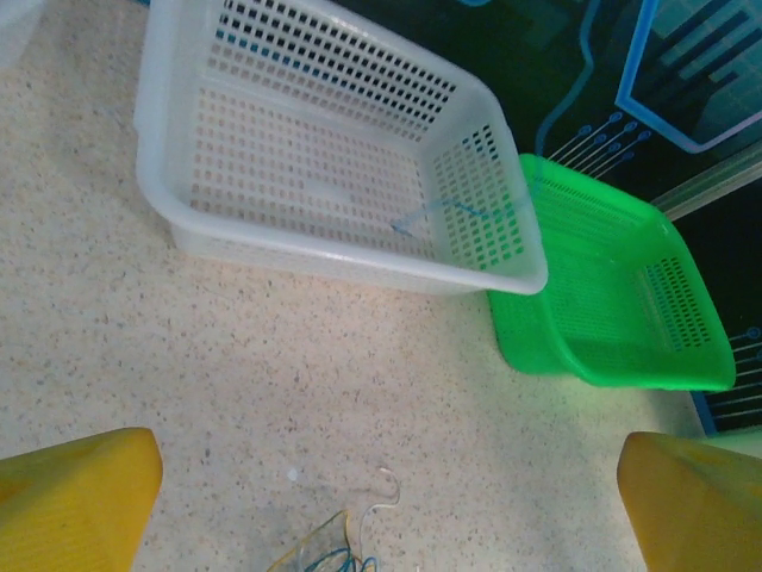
Input: Give the along-axis distance from the fingertip plane to the white perforated plastic basket @ (311, 143). Reply in plain English.
Output: The forward distance from the fingertips along the gripper's pointing direction to the white perforated plastic basket @ (311, 143) is 41.9 cm.
Input: Which way is the white perforated plastic basket @ (311, 143), left or right of the gripper jaws? Reply in plain English.
Output: Measured against the claw, the white perforated plastic basket @ (311, 143) lies left.
